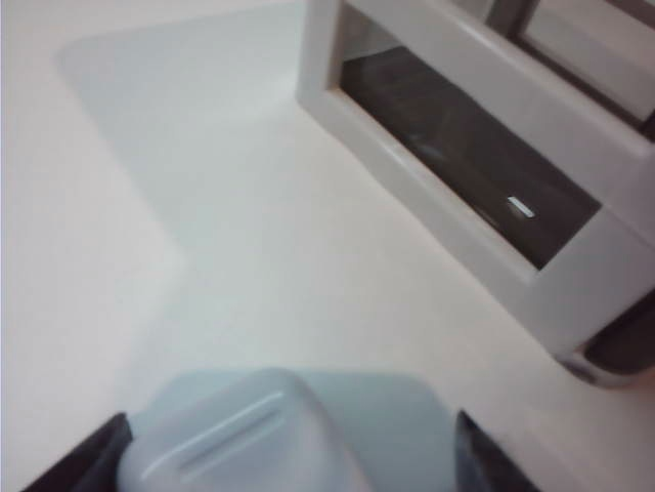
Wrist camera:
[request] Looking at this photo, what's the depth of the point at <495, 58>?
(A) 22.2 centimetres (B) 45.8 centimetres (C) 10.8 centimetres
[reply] C
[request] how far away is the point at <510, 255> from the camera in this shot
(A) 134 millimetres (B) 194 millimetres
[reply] A
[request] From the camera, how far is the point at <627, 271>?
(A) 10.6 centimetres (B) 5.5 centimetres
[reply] A
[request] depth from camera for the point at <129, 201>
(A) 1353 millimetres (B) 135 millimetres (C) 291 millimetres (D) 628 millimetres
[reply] B
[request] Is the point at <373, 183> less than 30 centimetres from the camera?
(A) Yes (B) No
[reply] A
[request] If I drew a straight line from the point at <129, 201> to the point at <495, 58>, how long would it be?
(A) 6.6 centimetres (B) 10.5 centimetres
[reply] B
